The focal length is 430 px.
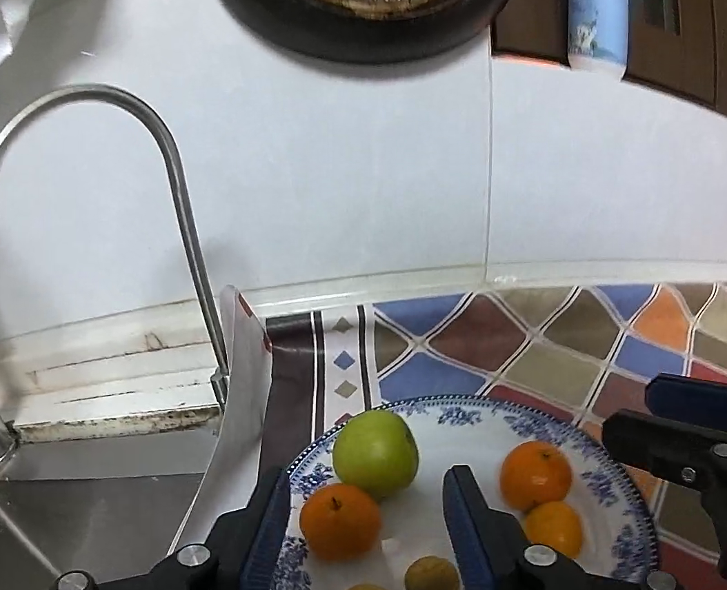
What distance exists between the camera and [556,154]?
0.334m

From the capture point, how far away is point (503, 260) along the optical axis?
1.229 feet

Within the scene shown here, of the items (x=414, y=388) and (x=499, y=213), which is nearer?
(x=414, y=388)

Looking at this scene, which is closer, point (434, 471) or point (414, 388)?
point (434, 471)

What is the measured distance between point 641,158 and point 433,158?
0.217 m

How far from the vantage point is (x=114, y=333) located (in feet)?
1.135

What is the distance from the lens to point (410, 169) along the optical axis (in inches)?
13.00

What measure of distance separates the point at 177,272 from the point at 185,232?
12.2cm

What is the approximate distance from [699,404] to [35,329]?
50.7 cm

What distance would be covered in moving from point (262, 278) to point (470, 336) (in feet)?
0.608

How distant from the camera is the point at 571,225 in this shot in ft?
1.200

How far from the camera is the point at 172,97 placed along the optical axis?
278 mm

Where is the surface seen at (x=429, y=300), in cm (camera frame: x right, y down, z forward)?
(5.5, 0.4, 35.2)

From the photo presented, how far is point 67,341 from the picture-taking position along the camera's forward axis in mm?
342

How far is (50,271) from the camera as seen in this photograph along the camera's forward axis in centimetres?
31.6

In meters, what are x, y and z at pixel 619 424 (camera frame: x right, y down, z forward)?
(0.085, 0.039, 0.116)

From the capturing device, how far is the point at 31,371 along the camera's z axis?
1.111 feet

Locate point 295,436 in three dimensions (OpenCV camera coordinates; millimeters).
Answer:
(-47, 96, 274)

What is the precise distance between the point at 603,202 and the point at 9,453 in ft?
2.038

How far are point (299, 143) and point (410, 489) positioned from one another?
0.256 meters

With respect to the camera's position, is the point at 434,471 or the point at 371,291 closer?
the point at 434,471
